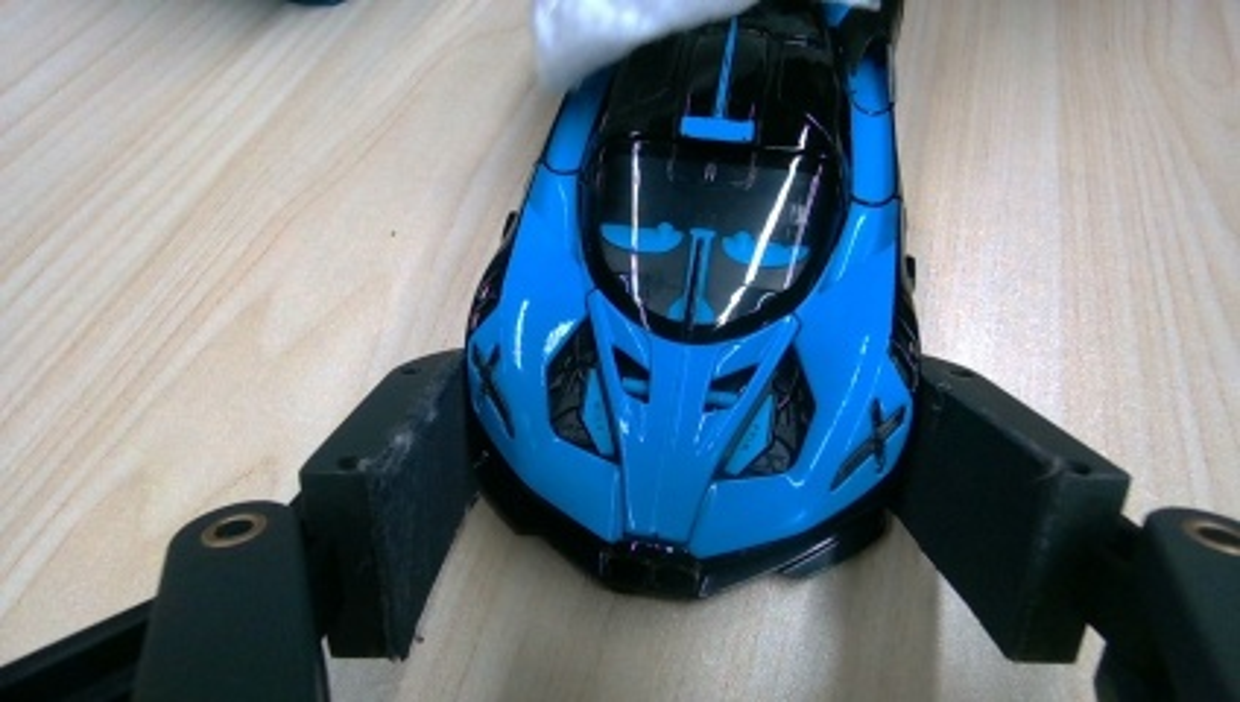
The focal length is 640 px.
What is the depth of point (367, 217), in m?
0.139
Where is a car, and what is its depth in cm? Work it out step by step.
Position in the image: (691, 340)
Opposite edges: (472, 312), (910, 289)
Apparent size = sqrt((910 - 472)^2 + (312 - 289)^2) = 439 px
Real size: about 6.0 cm
Distance from the camera = focal length * real size / apparent size = 640 * 6.0 / 439 = 8.7 cm
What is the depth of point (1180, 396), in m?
0.109
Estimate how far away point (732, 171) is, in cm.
8.9
